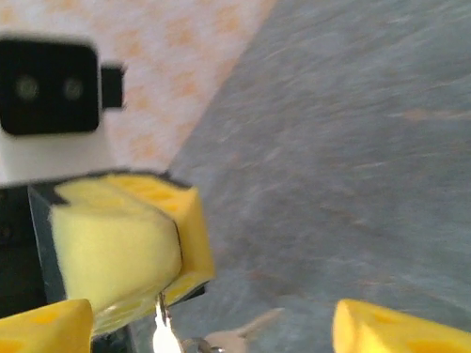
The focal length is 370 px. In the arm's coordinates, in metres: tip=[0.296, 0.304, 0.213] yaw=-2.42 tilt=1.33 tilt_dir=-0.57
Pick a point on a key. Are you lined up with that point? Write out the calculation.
Key: at (162, 337)
Spot straight below the gripper: below the picture
Offset right in the picture: about -0.035 m
Offset up in the picture: about 0.006 m
Picture right, in the arm's axes = (cos(yaw), sin(yaw)) = (cos(-2.42), sin(-2.42)) = (-0.751, -0.661)
Picture up, in the arm's axes = (-sin(yaw), cos(yaw)) = (0.661, -0.751)
Move = offset right * picture right + offset up * picture up = -0.035 * (-0.751, -0.661) + 0.006 * (0.661, -0.751) = (0.030, 0.019) m
Target = tip + move = (0.296, 0.304) + (0.030, 0.019) = (0.326, 0.323) m
Length of the move = sqrt(0.030^2 + 0.019^2) = 0.036 m
Lined up (within 0.02 m)? 0.036 >= 0.02, so no
